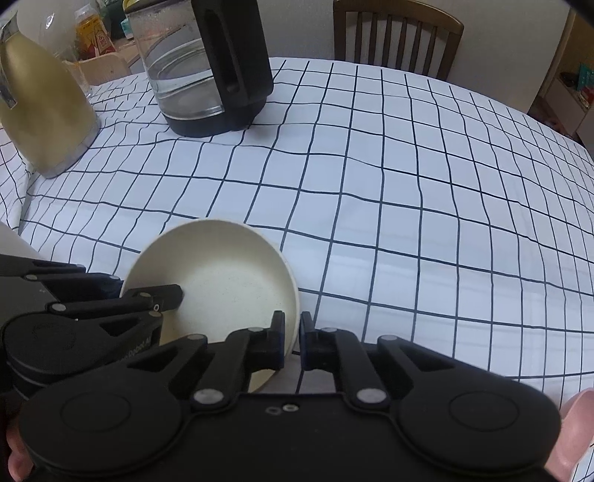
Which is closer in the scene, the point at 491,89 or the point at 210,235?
the point at 210,235

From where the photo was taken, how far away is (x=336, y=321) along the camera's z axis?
0.20 m

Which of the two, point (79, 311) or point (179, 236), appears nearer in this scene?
point (79, 311)

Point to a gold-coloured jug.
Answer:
(40, 108)

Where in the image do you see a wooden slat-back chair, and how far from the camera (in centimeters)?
(397, 35), 70.0 centimeters

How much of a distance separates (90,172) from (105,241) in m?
0.14

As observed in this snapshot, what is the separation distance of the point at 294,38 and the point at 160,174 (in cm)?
89.8

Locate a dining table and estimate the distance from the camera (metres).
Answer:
(426,193), 0.240 metres

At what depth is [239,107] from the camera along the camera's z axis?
0.852 feet

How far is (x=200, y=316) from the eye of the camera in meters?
0.18

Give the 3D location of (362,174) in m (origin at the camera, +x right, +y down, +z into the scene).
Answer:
(0.067, -0.074, 0.252)

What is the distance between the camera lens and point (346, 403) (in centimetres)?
5.5

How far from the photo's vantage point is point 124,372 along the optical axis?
0.06 metres

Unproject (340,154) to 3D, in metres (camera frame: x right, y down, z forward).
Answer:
(0.048, -0.098, 0.264)

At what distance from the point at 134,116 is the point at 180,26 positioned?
20.9cm

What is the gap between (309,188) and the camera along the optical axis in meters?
0.25

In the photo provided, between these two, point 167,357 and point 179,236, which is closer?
point 167,357

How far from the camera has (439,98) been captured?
0.31 metres

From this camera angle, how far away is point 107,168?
28.7 cm

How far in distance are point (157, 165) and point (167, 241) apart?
0.16 metres
